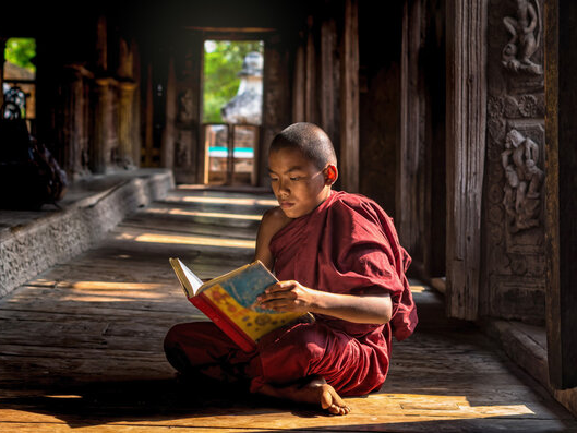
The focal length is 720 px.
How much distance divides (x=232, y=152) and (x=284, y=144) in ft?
40.2

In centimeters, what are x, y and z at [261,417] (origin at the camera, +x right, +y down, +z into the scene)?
(-9, 63, 226)

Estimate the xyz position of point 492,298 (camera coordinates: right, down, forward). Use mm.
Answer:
(952, 382, 3350)

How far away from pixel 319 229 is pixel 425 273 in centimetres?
252

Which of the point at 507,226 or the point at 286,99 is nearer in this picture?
the point at 507,226

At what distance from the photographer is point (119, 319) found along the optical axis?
11.8 feet

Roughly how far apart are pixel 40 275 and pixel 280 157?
284 cm

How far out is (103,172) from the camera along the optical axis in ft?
34.2

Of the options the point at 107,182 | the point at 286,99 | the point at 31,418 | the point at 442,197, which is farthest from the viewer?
the point at 286,99

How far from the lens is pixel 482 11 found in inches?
129

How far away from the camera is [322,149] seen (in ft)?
7.96

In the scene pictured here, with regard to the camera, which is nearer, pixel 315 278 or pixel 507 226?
pixel 315 278

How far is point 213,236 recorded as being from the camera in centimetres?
712

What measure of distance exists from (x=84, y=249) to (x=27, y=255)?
4.83 ft

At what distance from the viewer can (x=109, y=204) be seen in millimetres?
7367

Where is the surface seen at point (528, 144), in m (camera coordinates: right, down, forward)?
(1.07, -0.32, 3.19)

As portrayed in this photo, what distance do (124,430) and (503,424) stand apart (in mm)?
1154

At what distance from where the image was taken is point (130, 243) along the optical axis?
6.43 m

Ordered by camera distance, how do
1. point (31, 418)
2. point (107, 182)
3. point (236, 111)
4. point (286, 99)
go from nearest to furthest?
point (31, 418) < point (107, 182) < point (286, 99) < point (236, 111)

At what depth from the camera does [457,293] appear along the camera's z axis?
341 centimetres

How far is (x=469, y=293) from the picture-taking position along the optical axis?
3382mm

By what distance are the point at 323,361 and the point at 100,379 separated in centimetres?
86

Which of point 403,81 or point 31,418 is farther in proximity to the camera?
point 403,81
